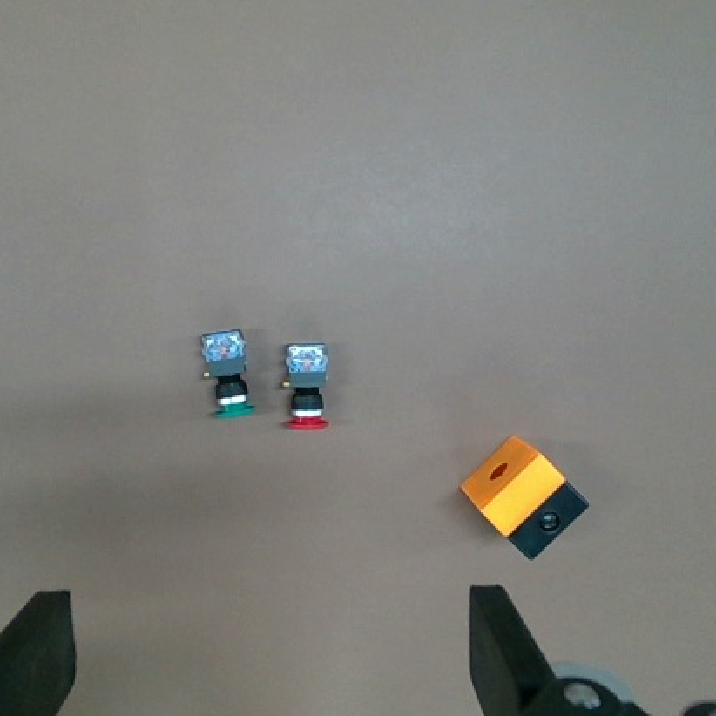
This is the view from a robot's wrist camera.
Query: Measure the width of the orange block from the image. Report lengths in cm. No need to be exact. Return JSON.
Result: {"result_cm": 7}
